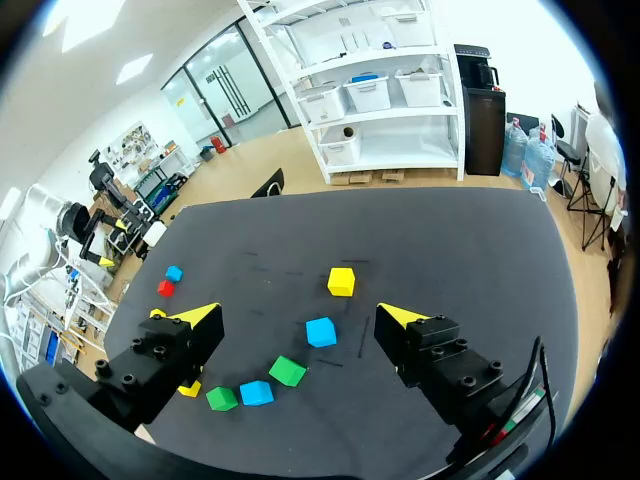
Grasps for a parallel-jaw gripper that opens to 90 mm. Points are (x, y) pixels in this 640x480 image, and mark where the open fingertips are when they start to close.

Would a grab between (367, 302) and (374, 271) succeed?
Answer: No

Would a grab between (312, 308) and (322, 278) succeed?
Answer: No

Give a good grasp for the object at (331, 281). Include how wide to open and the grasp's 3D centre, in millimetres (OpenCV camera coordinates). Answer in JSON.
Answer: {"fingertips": [[333, 305], [352, 266]], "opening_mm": 67, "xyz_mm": [54, 76, 298]}

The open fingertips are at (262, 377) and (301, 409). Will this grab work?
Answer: No

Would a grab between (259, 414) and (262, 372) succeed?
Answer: Yes

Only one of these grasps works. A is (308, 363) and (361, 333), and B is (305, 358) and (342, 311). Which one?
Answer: B

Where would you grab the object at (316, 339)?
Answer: [[305, 339], [344, 329]]

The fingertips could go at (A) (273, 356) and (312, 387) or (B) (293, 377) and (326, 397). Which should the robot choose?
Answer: A

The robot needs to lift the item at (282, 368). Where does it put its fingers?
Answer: [[275, 357], [309, 386]]

